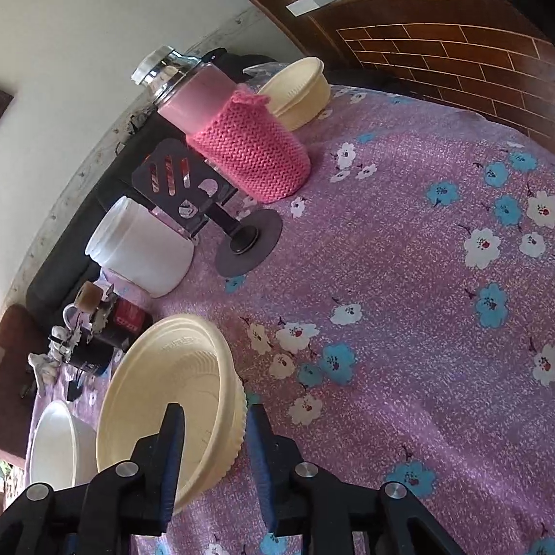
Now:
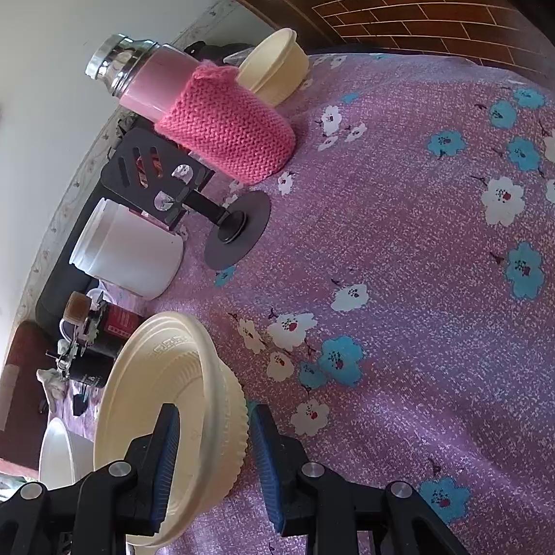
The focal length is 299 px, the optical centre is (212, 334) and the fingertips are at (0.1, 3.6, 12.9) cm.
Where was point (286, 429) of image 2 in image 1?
[284, 420]
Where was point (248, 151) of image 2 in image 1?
[268, 174]
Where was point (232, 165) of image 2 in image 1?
[252, 184]
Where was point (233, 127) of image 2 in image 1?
[258, 151]
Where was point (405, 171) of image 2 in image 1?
[404, 213]
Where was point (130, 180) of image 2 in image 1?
[159, 186]
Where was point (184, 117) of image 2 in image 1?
[217, 135]
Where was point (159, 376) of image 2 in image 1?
[165, 371]
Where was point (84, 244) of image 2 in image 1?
[103, 239]
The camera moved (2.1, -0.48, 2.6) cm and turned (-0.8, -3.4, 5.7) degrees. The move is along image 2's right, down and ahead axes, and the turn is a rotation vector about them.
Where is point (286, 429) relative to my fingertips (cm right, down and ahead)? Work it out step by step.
In image 1: (284, 420)
Lens distortion: small
With the camera's turn undone = (284, 420) rotated by (0.8, 3.4, -5.7) degrees = (311, 408)
Disparity in x = 311 - 286 = 25 px
Pixels from centre = 311 - 212 = 99 px
Depth = (focal length × move right - pixels from centre × move ahead) / disparity = (299 × 2.1 - 99 × 2.6) / 25 = (627.9 - 257.4) / 25 = 370.5 / 25 = 14.8 cm
Right of the camera ≈ 3.9 cm
Down from the camera ≈ 5.0 cm
Offset = (right, down, depth) - fingertips = (3.9, 5.0, 14.8) - (0.1, 3.6, 12.9) = (3.8, 1.4, 1.9) cm
Is that point where the fingertips would close? maybe
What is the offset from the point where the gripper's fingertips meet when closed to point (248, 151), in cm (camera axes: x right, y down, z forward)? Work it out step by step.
In image 1: (268, 174)
Lens distortion: noticeable, but triangulation still works here
With the camera's turn undone = (268, 174) rotated by (0.8, 3.4, -5.7) degrees = (270, 161)
Disparity in x = 270 - 248 = 22 px
Pixels from centre = 270 - 212 = 58 px
Depth = (focal length × move right - pixels from centre × move ahead) / disparity = (299 × 2.1 - 58 × 2.6) / 22 = (627.9 - 150.8) / 22 = 477.1 / 22 = 21.7 cm
Right of the camera ≈ 3.0 cm
Down from the camera ≈ -15.5 cm
Offset = (right, down, depth) - fingertips = (3.0, -15.5, 21.7) - (0.1, 3.6, 12.9) = (2.9, -19.1, 8.8) cm
Is that point where the fingertips would close? no
